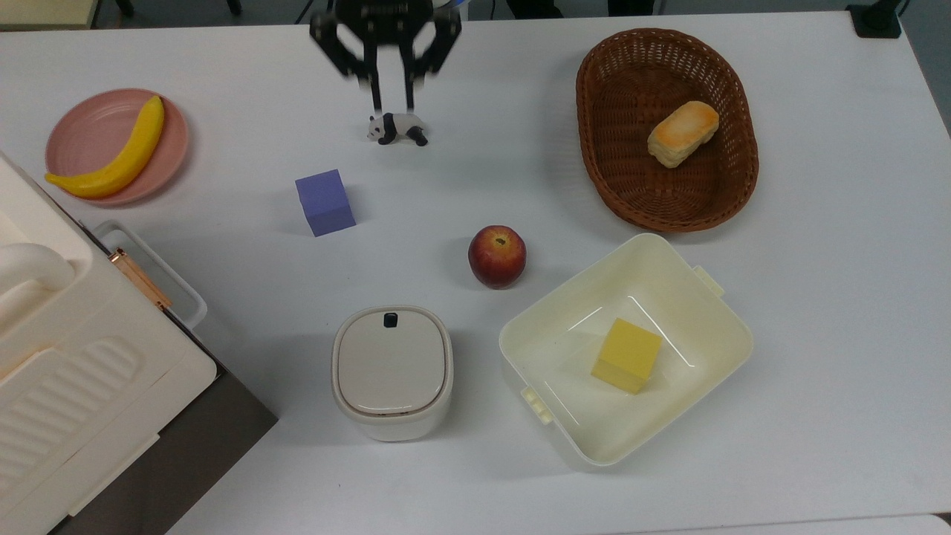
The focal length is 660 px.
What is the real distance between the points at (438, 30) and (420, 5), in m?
0.029
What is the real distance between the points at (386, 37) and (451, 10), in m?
0.063
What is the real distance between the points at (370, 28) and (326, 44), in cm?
4.6
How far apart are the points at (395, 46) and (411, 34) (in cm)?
1.9
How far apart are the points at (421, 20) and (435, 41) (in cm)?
3.1
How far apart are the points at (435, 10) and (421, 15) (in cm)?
1.4
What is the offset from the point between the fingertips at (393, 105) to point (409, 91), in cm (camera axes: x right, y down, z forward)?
1.9, -0.8, -2.5
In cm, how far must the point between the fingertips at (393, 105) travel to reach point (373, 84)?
4.0
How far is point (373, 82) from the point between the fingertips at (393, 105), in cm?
4.1
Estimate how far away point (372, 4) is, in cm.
53.9
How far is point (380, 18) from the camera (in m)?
0.577
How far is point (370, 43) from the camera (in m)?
0.589
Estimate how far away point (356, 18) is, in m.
0.574
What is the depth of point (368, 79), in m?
0.624
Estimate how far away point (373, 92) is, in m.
0.638
